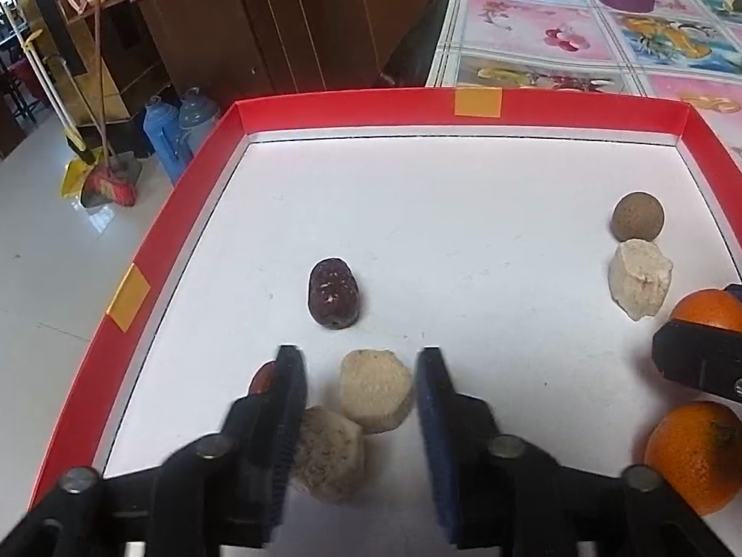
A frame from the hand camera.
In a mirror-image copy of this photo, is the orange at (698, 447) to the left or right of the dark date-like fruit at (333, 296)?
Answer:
left
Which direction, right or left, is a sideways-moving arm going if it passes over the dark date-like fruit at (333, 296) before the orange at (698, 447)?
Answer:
right
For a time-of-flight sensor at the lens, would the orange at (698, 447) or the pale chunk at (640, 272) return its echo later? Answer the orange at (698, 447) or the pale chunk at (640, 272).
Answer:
the pale chunk
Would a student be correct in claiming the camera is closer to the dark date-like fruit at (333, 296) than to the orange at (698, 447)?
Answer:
no
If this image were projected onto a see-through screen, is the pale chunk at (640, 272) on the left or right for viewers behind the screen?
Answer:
left
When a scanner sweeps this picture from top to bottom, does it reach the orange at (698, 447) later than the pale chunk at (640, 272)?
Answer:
yes
